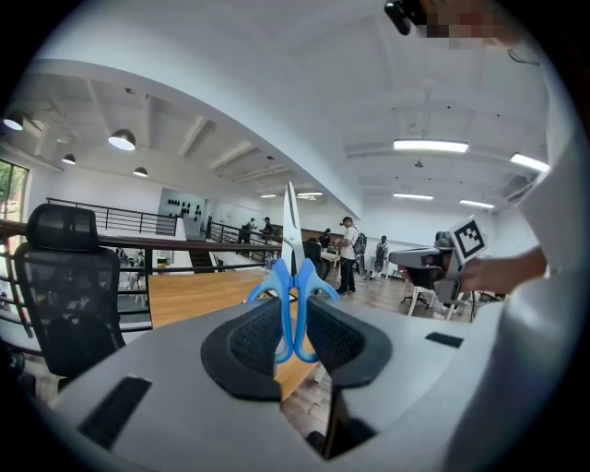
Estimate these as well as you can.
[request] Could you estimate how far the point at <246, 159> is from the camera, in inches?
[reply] That's 175.6 inches.
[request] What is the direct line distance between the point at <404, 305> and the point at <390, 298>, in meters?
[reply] 0.451 meters or so.
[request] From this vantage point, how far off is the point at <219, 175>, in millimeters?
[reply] Estimated at 5694 millimeters.
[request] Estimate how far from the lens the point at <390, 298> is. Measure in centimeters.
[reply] About 293.5 centimeters.
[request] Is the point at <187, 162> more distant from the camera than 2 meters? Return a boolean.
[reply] True
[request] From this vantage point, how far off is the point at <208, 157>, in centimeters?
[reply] 450.8 centimeters.
